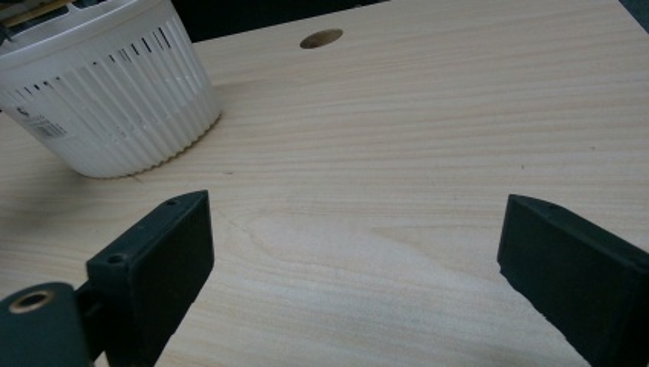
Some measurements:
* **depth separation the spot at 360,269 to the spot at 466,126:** 4.9 cm.
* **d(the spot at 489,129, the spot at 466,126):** 1.3 cm.
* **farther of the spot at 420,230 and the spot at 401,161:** The spot at 401,161.
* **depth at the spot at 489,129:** 18.3 cm.
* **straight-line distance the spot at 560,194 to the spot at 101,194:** 29.2 cm.
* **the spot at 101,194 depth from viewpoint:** 25.2 cm.
